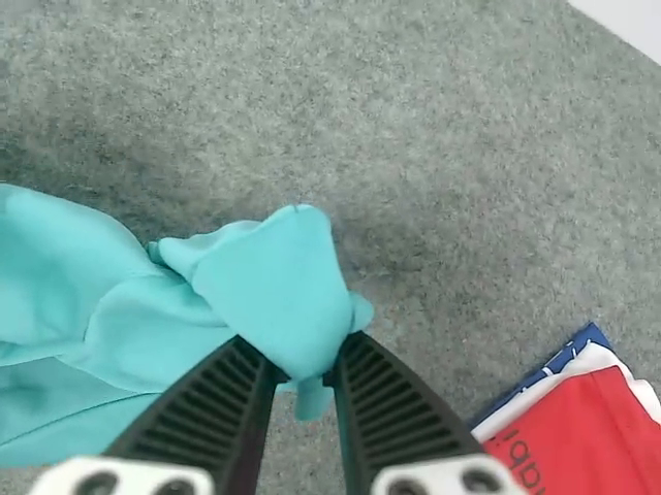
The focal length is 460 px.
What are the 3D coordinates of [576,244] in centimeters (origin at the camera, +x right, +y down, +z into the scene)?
(17.2, -0.2, 34.4)

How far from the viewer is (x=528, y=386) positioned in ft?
0.996

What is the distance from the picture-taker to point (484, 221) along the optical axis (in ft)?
1.065

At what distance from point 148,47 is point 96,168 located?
0.261 ft

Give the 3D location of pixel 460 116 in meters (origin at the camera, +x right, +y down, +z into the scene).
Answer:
(0.083, -0.094, 0.331)

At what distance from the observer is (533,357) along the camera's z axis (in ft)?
1.053

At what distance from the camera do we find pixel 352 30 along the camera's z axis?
31.8 centimetres

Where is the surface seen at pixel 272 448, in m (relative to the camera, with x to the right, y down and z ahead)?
(-0.040, 0.115, 0.268)

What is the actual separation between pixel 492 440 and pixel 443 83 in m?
0.237

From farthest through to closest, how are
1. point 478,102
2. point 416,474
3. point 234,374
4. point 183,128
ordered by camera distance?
1. point 478,102
2. point 183,128
3. point 234,374
4. point 416,474

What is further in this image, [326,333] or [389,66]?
[389,66]

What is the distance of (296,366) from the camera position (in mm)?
117

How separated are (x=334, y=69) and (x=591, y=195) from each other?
21.4cm

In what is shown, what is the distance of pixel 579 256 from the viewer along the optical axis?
0.343m

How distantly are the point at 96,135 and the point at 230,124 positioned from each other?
0.245ft

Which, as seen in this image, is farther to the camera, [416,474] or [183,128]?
[183,128]

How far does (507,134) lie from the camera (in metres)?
0.340

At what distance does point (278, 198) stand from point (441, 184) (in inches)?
4.44

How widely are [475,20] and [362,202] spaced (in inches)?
6.65

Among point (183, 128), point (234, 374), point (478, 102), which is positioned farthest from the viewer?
point (478, 102)

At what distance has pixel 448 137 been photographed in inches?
12.83

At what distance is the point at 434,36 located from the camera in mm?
334

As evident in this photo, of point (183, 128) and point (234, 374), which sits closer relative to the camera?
point (234, 374)
